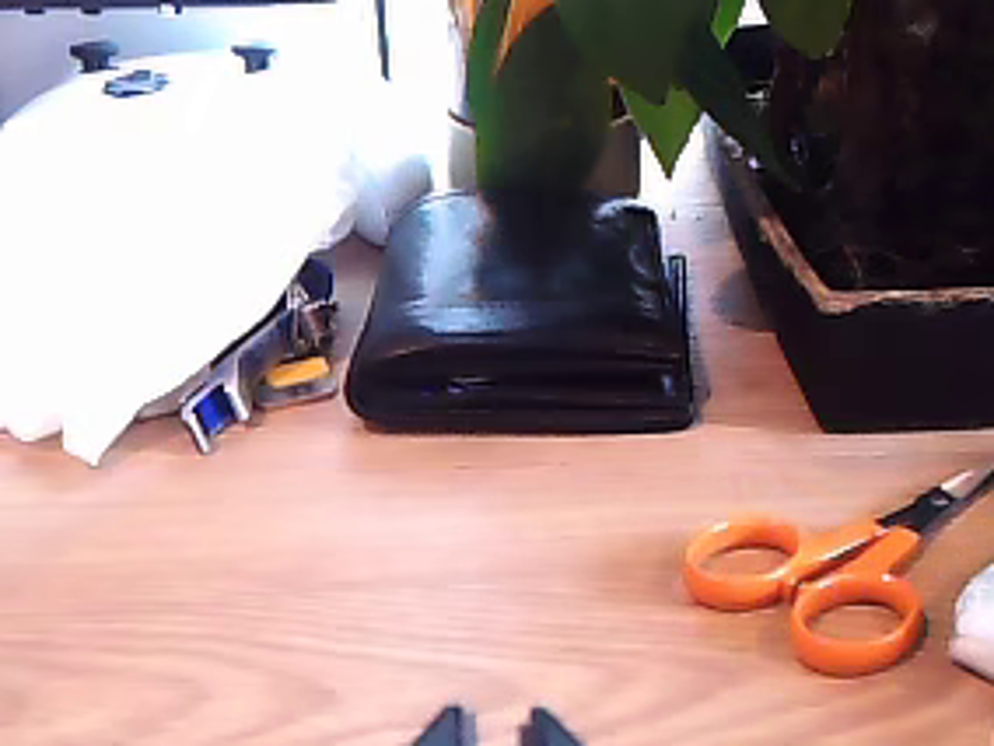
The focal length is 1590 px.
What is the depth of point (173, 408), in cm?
43.5
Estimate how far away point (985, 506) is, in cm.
38.9
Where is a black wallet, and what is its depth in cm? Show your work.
Location: (523, 309)
Opposite edges: (371, 309), (686, 320)
Apparent size = √((686 − 371)² + (320 − 309)²) = 315 px
True size ≈ 8.8 cm
Depth = focal length × true size ÷ apparent size = 1590 × 8.8 ÷ 315 = 44.4 cm
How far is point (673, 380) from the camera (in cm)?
42.7
